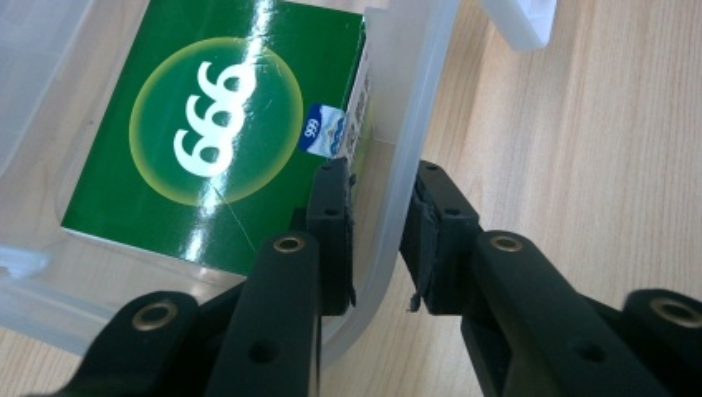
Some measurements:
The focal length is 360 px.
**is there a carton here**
Yep.

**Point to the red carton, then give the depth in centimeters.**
I don't see any red carton in this image.

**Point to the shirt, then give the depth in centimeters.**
I can't tell, because I don't see any shirt.

